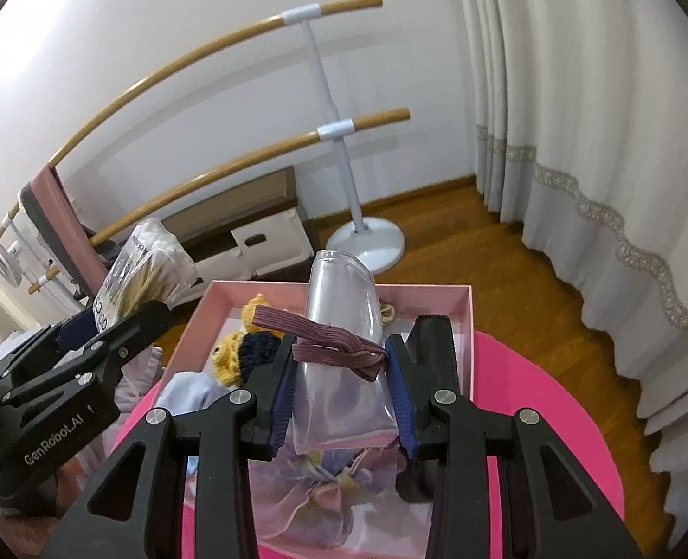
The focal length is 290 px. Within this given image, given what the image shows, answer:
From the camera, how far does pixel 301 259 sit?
1.410 m

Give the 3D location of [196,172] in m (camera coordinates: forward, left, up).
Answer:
(1.289, 0.773, 0.558)

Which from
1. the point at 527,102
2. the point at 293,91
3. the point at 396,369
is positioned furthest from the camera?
the point at 293,91

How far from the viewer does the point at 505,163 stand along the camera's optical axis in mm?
1127

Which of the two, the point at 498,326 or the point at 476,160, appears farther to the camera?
the point at 476,160

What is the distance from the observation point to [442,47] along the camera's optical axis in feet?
3.522

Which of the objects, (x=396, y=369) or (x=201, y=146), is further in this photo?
(x=201, y=146)

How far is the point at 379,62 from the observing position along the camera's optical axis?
111.3 centimetres

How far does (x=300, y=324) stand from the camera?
0.328 feet

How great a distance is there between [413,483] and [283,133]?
145.4 centimetres

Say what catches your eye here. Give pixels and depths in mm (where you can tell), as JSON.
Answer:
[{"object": "thin purple flower pouch", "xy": [325, 492], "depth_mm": 173}, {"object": "clear plastic pouch", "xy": [342, 325]}, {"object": "pink box", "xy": [465, 306]}, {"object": "round pink table", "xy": [548, 418]}]

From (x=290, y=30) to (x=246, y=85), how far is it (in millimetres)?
333

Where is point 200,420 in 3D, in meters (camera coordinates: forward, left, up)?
(0.071, 0.043, -0.043)

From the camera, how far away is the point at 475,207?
60.96 inches

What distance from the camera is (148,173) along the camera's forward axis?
1198 mm

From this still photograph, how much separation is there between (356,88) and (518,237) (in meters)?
1.141

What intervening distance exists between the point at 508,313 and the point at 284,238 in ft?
3.454

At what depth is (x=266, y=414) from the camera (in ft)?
0.245
